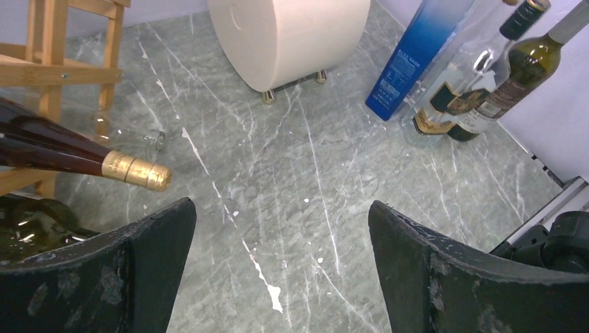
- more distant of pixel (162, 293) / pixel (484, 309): Pixel (162, 293).
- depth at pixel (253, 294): 39.9 centimetres.
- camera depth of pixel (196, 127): 50.7 centimetres.
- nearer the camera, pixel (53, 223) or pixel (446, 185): Pixel (53, 223).
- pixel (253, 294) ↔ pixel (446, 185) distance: 38.7 centimetres.
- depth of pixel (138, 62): 55.1 centimetres.
